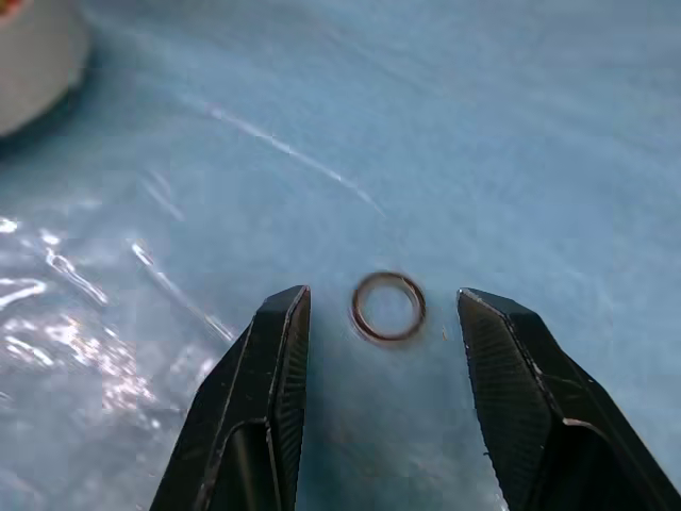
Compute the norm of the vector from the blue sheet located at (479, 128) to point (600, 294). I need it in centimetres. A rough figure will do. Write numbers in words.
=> seven centimetres
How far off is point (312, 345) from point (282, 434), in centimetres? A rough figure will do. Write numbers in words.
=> five centimetres
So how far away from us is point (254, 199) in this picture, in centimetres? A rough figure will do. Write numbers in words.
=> fourteen centimetres
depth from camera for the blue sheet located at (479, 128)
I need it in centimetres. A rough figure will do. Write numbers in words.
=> sixteen centimetres
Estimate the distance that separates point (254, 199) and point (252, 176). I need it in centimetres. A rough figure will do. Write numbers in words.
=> one centimetre
